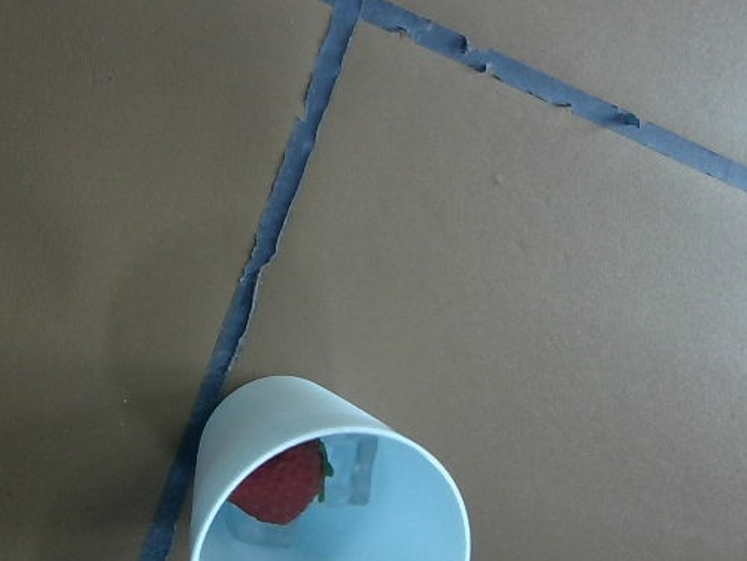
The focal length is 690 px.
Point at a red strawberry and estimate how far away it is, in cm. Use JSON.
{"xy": [278, 493], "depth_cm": 23.4}
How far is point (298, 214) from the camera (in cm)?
25.2
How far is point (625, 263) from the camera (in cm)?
29.1
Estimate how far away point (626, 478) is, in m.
0.303
